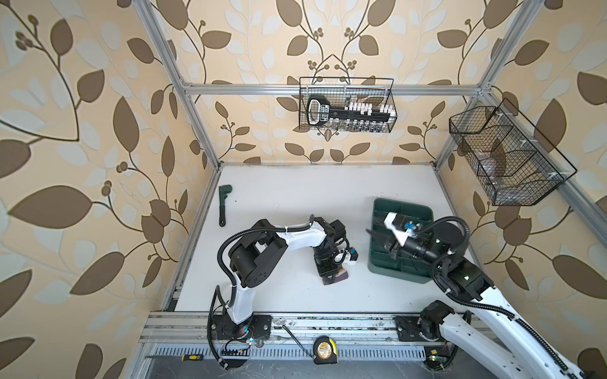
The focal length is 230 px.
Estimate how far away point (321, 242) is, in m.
0.664
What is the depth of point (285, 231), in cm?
54.1
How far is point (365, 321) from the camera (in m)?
0.770
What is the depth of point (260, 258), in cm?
49.7
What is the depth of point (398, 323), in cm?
75.6
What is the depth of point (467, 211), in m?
1.039
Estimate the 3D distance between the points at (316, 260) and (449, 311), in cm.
40.0
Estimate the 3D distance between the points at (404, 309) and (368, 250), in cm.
22.6
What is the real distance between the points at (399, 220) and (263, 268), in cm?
37.0
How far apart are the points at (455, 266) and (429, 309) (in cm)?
22.1
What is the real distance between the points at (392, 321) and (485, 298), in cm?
37.6
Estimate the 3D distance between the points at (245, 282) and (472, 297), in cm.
47.4
